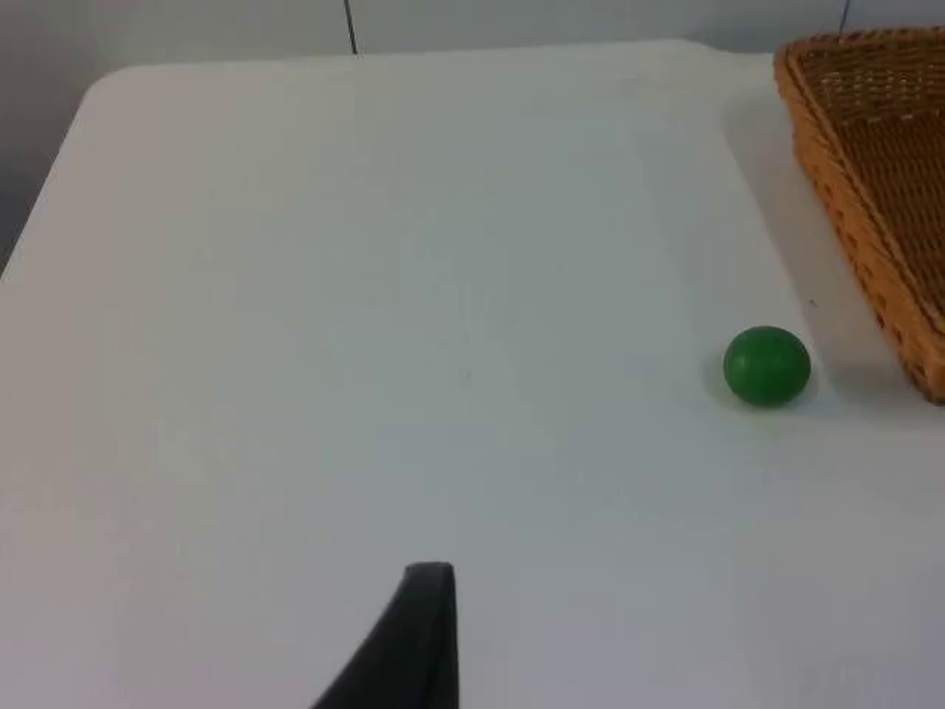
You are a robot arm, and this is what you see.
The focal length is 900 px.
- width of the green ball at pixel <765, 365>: 0.042 m.
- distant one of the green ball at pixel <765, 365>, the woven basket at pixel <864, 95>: The woven basket.
